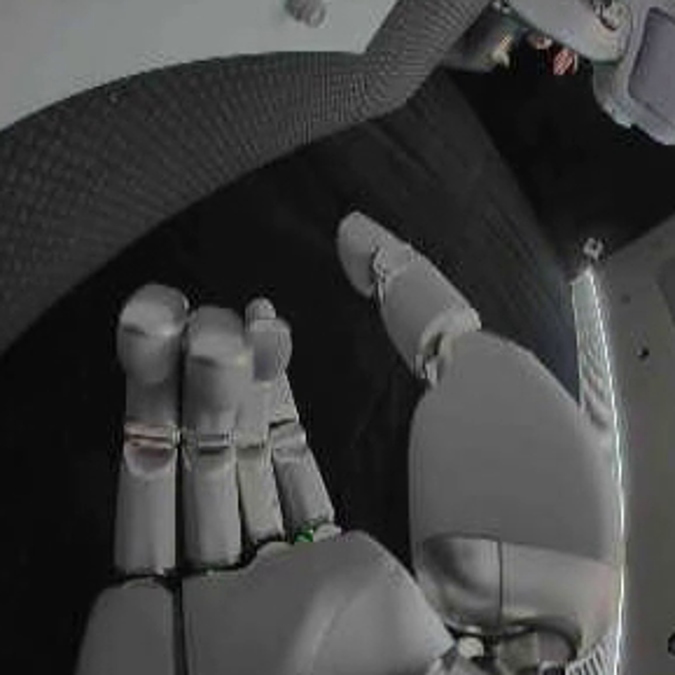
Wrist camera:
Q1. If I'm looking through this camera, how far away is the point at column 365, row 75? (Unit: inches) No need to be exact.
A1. Approximately 14 inches

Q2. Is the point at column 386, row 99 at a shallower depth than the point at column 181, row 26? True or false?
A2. False

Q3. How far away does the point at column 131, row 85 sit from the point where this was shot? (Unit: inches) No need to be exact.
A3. Approximately 5 inches

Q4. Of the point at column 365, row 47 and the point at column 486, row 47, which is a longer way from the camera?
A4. The point at column 486, row 47

